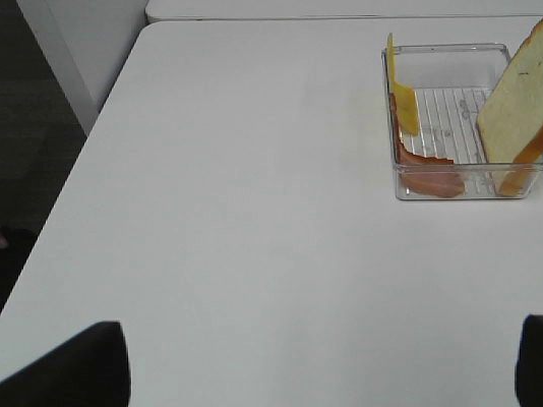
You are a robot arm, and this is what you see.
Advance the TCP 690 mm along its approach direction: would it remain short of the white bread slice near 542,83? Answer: no
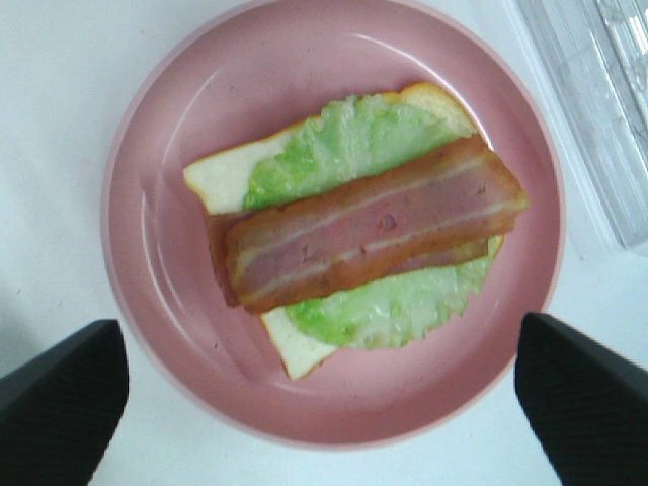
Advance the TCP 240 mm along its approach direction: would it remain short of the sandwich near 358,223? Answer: no
